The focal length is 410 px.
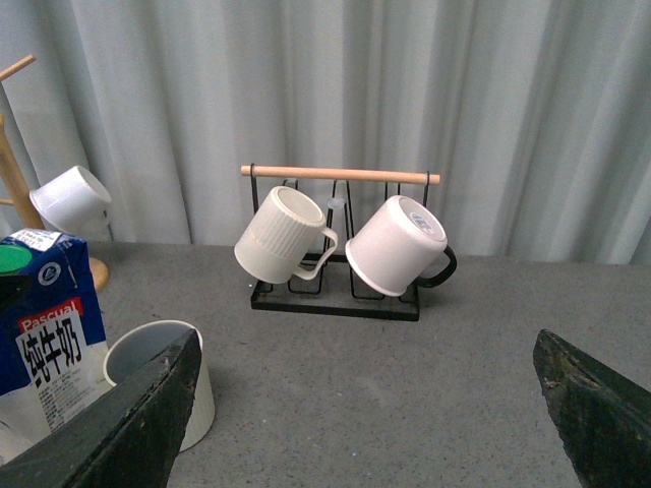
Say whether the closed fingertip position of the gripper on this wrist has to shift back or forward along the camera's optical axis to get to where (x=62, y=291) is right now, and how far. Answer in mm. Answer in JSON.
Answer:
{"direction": "forward", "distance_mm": 167}

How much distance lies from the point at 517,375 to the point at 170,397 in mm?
458

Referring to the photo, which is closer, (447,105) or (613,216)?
(447,105)

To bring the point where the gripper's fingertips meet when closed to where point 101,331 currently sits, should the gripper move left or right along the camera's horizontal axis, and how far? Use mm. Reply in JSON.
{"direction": "left", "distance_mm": 177}

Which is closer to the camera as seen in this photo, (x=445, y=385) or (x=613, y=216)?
(x=445, y=385)

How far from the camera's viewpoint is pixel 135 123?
0.585 m

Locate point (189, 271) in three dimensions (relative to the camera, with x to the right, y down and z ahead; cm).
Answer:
(-21.3, 3.6, 63.1)

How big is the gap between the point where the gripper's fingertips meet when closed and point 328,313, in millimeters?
447

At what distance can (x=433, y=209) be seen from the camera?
0.680m

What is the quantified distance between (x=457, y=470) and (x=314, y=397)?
0.152 m

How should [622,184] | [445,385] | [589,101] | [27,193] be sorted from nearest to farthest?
1. [445,385]
2. [27,193]
3. [589,101]
4. [622,184]

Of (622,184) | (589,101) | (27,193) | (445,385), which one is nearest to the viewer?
(445,385)

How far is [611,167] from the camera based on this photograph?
0.606m

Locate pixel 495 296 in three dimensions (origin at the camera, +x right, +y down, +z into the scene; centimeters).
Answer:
(24.4, 6.8, 58.0)

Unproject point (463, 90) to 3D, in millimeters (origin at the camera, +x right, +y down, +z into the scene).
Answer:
(202, -232, 592)

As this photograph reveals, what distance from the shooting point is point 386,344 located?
494 mm

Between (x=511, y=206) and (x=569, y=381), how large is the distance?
624 millimetres

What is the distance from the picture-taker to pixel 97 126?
61.2cm

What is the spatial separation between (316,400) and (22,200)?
448mm

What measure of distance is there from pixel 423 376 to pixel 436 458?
96mm

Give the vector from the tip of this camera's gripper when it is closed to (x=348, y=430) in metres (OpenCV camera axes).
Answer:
(0.014, 0.154, 0.292)

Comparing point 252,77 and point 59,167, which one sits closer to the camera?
point 252,77

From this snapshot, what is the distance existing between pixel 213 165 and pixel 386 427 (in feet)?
1.492

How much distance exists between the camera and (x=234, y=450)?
37.4cm

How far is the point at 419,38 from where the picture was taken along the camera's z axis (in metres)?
0.529

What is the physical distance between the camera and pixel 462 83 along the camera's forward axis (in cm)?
58.6

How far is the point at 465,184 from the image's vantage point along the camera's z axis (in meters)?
0.650
